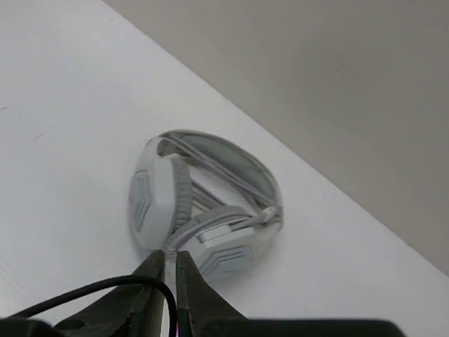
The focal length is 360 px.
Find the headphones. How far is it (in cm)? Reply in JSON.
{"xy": [225, 238], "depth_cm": 34.9}
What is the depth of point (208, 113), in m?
0.591
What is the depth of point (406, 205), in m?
0.539
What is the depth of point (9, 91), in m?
0.485
